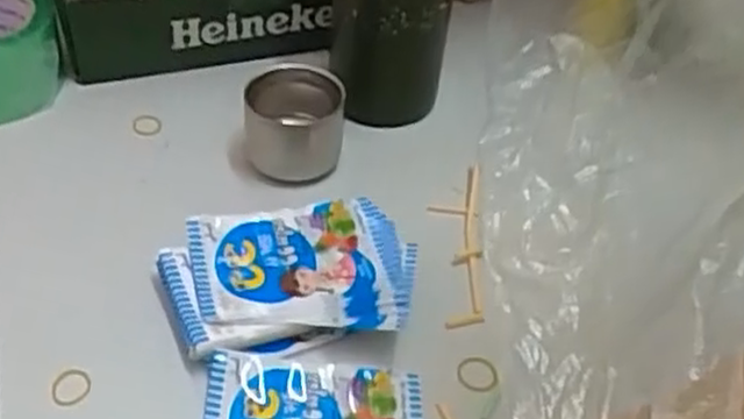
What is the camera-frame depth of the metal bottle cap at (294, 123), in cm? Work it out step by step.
Edges: (294, 63), (294, 183)
Actual size across the line of sight ≈ 7.4 cm
Size in the image = 183 - 63 = 120 px
Focal length ≈ 870 px
Distance = focal length × actual size / size in the image = 870 × 7.4 / 120 = 53.6 cm
